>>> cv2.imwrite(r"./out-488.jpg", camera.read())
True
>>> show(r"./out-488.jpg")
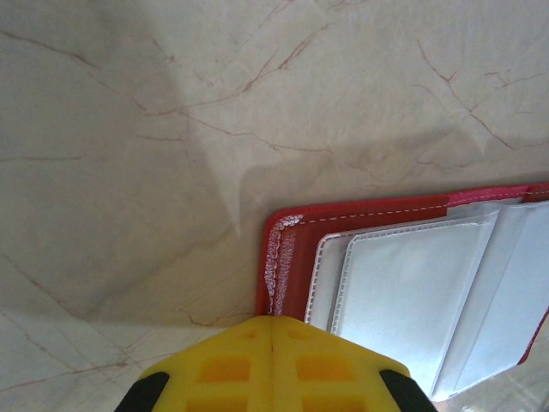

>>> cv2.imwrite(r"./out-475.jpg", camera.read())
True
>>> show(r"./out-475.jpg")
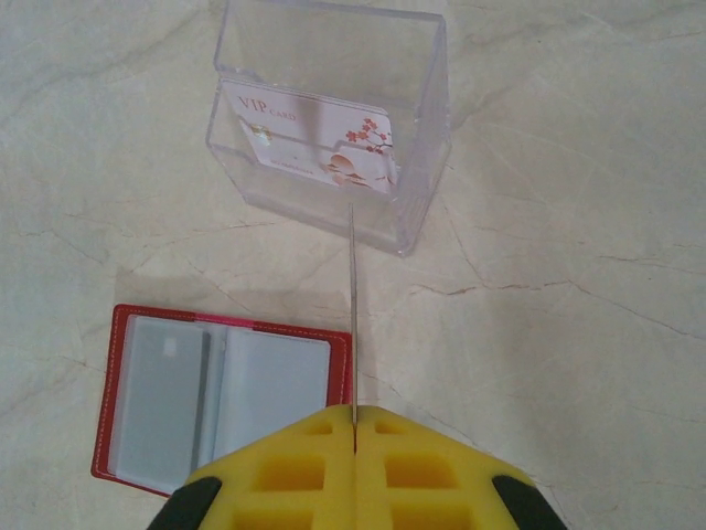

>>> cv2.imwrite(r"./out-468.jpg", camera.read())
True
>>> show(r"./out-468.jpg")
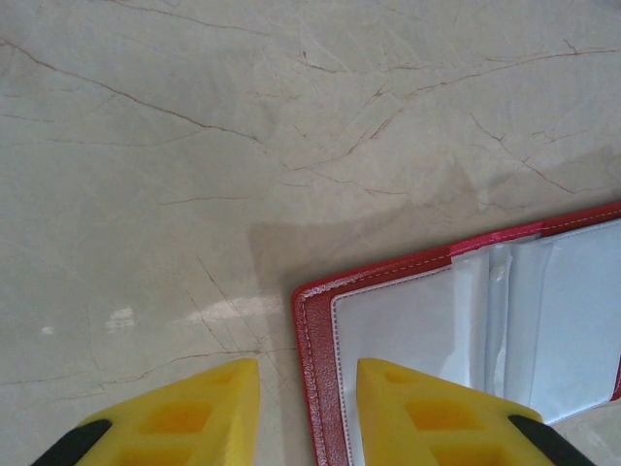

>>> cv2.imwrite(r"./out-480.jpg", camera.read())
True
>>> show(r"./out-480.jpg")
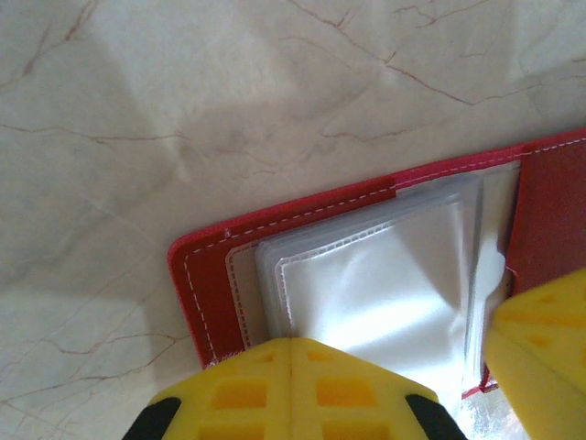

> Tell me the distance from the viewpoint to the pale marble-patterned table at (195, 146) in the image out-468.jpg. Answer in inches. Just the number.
4.0
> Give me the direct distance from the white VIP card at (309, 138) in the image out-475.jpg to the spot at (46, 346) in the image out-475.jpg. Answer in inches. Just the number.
9.5
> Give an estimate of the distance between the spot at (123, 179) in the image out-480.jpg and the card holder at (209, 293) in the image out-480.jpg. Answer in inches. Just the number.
1.3
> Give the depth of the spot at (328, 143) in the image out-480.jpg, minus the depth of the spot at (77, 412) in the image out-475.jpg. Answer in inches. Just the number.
-7.8
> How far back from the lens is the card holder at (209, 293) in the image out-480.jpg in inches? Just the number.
3.3
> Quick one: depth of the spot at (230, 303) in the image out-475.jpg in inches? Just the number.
9.7
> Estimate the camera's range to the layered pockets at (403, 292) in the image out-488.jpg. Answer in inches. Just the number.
4.2
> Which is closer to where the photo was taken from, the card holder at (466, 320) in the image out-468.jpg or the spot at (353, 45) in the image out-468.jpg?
spot at (353, 45) in the image out-468.jpg
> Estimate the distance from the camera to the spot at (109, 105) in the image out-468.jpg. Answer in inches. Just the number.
3.6
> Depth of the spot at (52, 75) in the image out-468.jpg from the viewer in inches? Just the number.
3.4
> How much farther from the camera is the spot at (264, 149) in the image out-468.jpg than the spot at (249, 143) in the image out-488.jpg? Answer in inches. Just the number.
1.4
